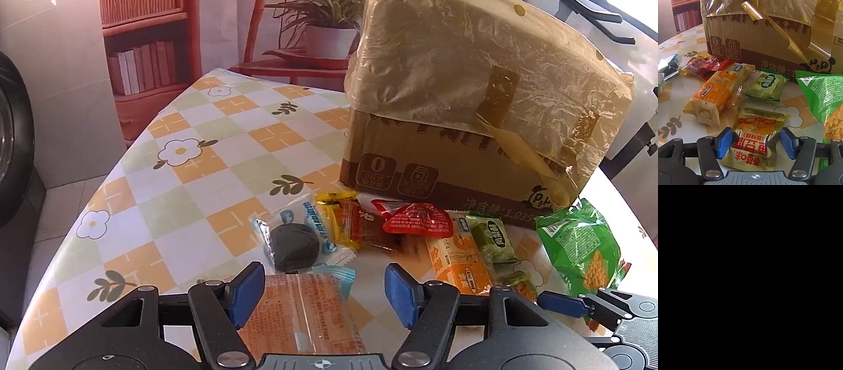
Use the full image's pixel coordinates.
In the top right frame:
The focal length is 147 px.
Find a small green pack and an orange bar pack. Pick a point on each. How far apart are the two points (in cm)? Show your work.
Small green pack: at (768, 88), depth ≈ 20.2 cm
Orange bar pack: at (717, 94), depth ≈ 17.8 cm
Gap across the image ≈ 6.6 cm
Depth gap = 20.2 − 17.8 = 2.4 cm
Total distance = √(gap across the image² + depth gap²) = √(6.6² + 2.4²) = 7.0 cm
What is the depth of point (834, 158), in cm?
6.5
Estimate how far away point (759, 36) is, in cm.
21.9
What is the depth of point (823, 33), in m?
0.146
